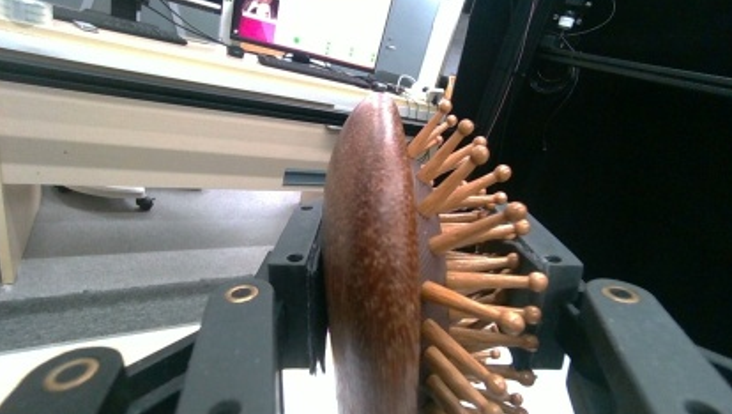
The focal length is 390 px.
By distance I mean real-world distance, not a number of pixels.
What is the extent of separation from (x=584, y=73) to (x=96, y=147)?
1.492 m

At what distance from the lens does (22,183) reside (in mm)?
1053

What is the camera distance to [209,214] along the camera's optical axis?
1759mm

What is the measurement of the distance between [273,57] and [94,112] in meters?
0.651

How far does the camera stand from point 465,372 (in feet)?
0.263

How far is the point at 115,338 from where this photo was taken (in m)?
0.339

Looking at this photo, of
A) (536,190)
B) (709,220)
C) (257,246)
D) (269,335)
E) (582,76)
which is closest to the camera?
(269,335)

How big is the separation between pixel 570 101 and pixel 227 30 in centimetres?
124.8

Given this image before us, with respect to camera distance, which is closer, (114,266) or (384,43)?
(114,266)

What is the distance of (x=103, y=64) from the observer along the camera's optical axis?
0.968 meters

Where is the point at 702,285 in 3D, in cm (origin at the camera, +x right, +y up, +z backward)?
(86.3, -20.2, -96.9)

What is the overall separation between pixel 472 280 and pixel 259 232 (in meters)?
1.725

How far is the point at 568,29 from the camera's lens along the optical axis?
1.196m

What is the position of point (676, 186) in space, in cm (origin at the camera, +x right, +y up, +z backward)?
(82.8, 5.4, -101.0)

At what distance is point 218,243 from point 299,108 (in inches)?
33.18

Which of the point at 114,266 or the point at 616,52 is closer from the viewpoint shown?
the point at 616,52

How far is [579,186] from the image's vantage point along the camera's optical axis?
48.98 inches

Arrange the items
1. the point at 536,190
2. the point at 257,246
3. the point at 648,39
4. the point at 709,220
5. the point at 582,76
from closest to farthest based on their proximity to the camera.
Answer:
1. the point at 709,220
2. the point at 648,39
3. the point at 582,76
4. the point at 536,190
5. the point at 257,246

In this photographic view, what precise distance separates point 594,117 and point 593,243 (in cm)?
39.5

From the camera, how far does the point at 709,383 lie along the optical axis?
52 mm

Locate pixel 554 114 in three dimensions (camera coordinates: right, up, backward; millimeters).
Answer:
(646, 319, -1307)

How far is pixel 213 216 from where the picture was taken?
1.758 m

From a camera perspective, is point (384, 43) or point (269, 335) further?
point (384, 43)
